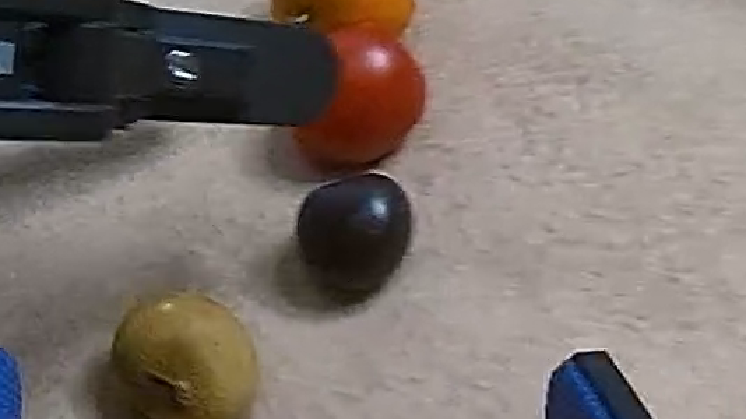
To grab the dark round fruit at <356, 226> from the side while staying clear of the small brown-green round fruit at <186, 365>, approach from its right or left side, camera's view?
(a) right
(b) left
Answer: a
Suppose a straight sweep across the picture passes the small brown-green round fruit at <186, 365> and then the dark round fruit at <356, 226>. Does it end on the left or right side?
(a) left
(b) right
Answer: b
Reading the photo row by row from the bottom, which of the dark round fruit at <356, 226> or the small brown-green round fruit at <186, 365> would you reach first?
(a) the dark round fruit
(b) the small brown-green round fruit
Answer: b
